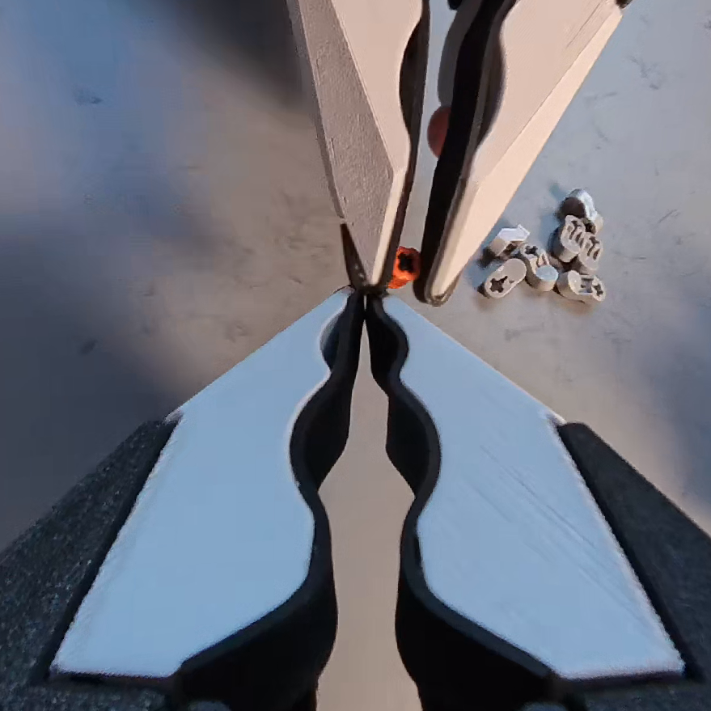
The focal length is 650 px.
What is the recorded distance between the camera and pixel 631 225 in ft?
0.741

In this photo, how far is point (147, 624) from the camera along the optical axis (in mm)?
68

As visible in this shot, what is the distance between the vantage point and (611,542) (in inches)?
3.02

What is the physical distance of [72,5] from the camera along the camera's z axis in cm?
19.2

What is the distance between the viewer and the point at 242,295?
0.587 feet
